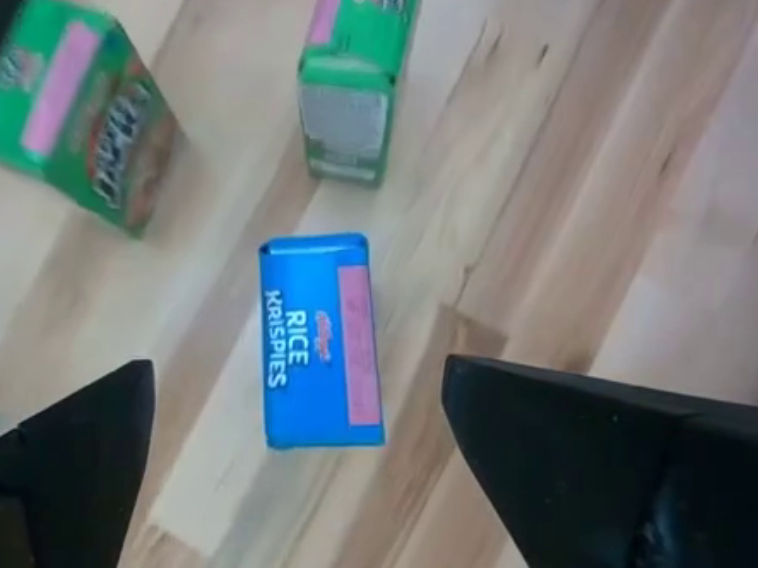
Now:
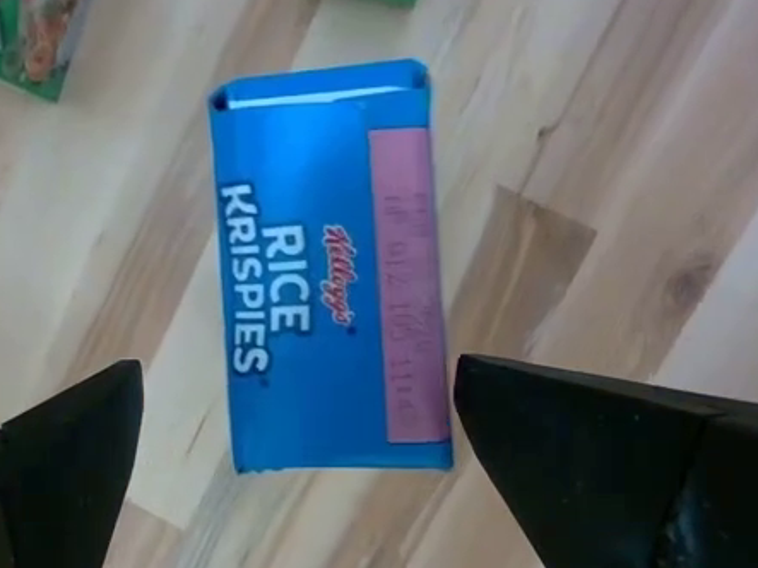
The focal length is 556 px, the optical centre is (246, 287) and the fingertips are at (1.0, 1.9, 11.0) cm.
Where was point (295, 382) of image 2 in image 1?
[300, 392]
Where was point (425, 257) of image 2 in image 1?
[367, 328]
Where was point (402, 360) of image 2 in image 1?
[356, 379]
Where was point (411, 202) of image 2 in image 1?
[359, 301]
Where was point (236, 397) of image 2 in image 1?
[269, 402]
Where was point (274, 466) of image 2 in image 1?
[290, 442]
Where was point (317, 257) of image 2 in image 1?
[312, 326]
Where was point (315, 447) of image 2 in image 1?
[311, 428]
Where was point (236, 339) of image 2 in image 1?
[270, 369]
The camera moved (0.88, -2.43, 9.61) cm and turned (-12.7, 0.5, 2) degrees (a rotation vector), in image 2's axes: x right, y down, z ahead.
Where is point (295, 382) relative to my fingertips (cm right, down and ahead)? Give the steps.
Same point in image 1: (300, 392)
Lens distortion: small
Corrected for the turn = (300, 392) rotated by (12.7, -0.5, -2) degrees = (296, 266)
Parallax in y = 266 - 382 = -116 px
Pixels from centre = 266 - 287 = -21 px
Depth = (focal length · move down - pixels from centre · move ahead) / parallax = (556 · (-2.43) - (-21) · 9.61) / (-116) = (-1351.08 - (-201.81)) / (-116) = -1149.27 / (-116) = 9.9 cm
Right of the camera = (x - centre x) · depth / focal length = (295 - 246) · 9.9 / 556 = 0.9 cm
Down from the camera = (y - centre y) · depth / focal length = (382 - 287) · 9.9 / 556 = 1.7 cm
From the fingertips = (right, down, depth) - fingertips = (0.9, 1.7, 9.9) - (1.0, 1.9, 11.0) = (-0.1, -0.2, -1.1) cm
Between the fingers? yes
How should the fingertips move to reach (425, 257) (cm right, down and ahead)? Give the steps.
Same point in image 1: (367, 328)
Lens distortion: small
Corrected for the turn = (367, 328) rotated by (12.7, -0.5, -2) degrees = (362, 200)
Parallax in x = 362 - 425 = -63 px
Pixels from centre = 362 - 246 = 116 px
Depth = (focal length · move right - pixels from centre · move ahead) / parallax = (556 · 0.88 - 116 · 9.61) / (-63) = (489.28 - 1114.76) / (-63) = -625.48 / (-63) = 9.9 cm
Right of the camera = (x - centre x) · depth / focal length = (425 - 246) · 9.9 / 556 = 3.2 cm
Down from the camera = (y - centre y) · depth / focal length = (257 - 287) · 9.9 / 556 = -0.5 cm
From the fingertips = (right, down, depth) - fingertips = (3.2, -0.5, 9.9) - (1.0, 1.9, 11.0) = (2.2, -2.4, -1.1) cm
Between the fingers? no
